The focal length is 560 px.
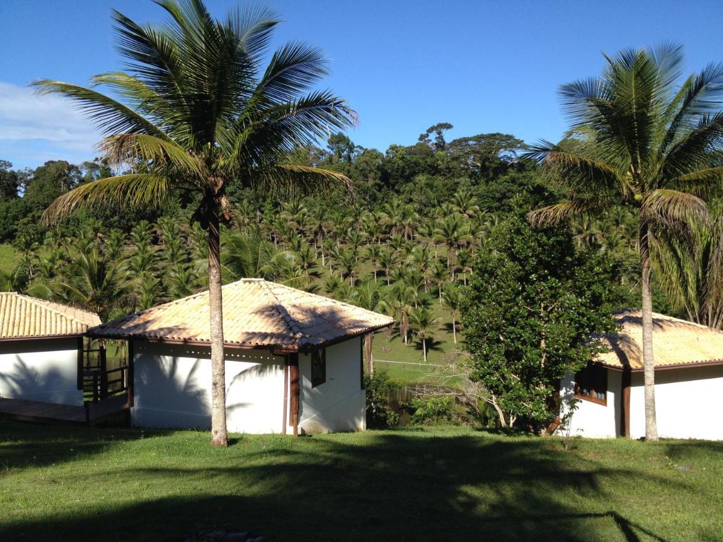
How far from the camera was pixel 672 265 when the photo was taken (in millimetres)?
12703

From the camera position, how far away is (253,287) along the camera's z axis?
16422 millimetres

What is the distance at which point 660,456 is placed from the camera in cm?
993

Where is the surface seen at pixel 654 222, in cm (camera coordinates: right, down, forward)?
(631, -104, 1216)

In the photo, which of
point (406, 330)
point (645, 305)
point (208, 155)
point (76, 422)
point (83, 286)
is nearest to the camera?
point (208, 155)

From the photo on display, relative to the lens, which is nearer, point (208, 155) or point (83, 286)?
point (208, 155)

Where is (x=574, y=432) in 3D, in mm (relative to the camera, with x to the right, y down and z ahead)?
(5981, 4526, 15852)

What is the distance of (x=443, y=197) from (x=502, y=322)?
2359 inches

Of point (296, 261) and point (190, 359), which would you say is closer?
point (190, 359)

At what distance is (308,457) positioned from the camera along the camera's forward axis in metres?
9.34

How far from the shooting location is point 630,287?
116ft

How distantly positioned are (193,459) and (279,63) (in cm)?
657

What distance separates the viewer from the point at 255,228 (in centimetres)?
5003

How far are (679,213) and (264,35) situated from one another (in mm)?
8246

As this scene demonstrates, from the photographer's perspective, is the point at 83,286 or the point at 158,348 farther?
the point at 83,286

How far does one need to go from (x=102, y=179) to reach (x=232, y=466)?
15.9 feet

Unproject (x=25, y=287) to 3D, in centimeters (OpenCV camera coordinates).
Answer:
(-1947, 96, 3266)

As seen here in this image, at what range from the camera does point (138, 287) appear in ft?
119

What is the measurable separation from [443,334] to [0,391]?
3680 cm

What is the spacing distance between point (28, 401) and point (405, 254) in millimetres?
45077

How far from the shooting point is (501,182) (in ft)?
224

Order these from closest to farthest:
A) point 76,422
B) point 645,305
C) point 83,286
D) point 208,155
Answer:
point 208,155 → point 645,305 → point 76,422 → point 83,286

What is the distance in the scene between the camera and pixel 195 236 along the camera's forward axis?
180 ft
